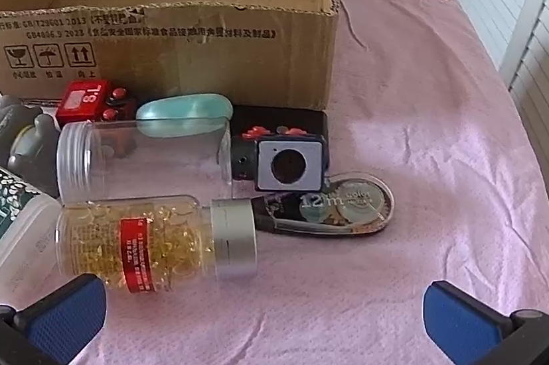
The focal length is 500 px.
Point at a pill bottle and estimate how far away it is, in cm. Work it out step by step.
Location: (144, 244)
Opposite edges: (153, 198), (159, 291)
Span in pixels = √((159 − 153)² + (291 − 198)²) = 93 px
Physical span ≈ 4.3 cm
Distance from the camera = focal length × physical span / span in pixels = 500 × 4.3 / 93 = 23.1 cm
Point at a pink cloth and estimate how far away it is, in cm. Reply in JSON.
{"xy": [324, 333], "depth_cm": 22.7}
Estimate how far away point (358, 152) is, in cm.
31.2
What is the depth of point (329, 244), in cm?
26.2
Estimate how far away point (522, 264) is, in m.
0.244
